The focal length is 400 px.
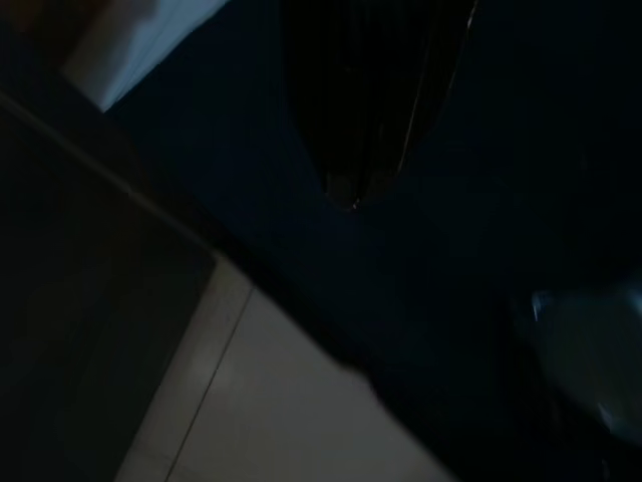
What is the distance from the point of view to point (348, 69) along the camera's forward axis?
0.065 metres

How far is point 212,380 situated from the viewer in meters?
0.721

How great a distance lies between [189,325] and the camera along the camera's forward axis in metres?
0.776

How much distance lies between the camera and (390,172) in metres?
0.085

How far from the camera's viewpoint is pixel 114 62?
0.925 m

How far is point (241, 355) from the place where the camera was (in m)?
0.722

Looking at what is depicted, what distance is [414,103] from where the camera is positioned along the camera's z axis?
68 millimetres
